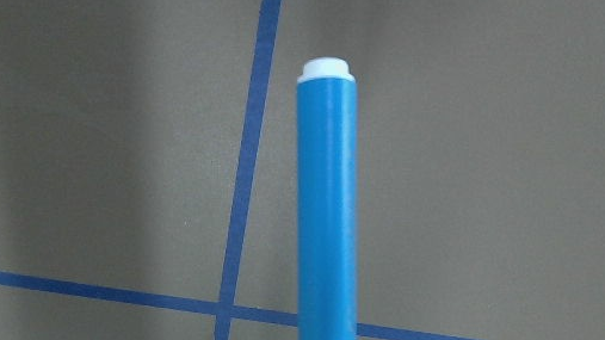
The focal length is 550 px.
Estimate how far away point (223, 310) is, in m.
0.361
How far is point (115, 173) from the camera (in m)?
0.324
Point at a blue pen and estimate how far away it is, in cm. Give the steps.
Location: (327, 93)
Edge pixels: (300, 275), (355, 275)
Size in the image = 355 − 300 = 55 px
Physical size ≈ 1.2 cm
Distance = focal length × physical size / size in the image = 550 × 1.2 / 55 = 12.0 cm
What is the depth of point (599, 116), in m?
0.306
